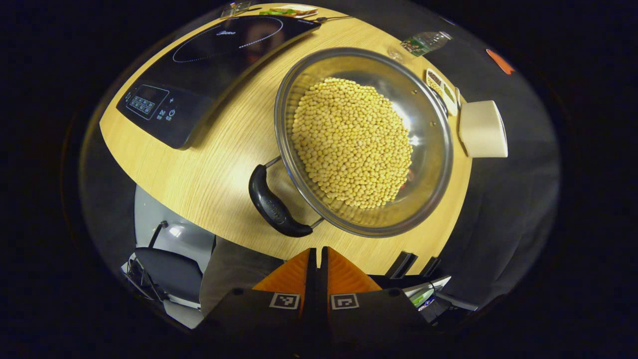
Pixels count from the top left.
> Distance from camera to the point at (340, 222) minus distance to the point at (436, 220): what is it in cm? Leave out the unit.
-14.0
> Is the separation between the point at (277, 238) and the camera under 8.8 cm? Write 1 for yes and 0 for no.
0
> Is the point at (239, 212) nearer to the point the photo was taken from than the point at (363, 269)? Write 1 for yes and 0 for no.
1
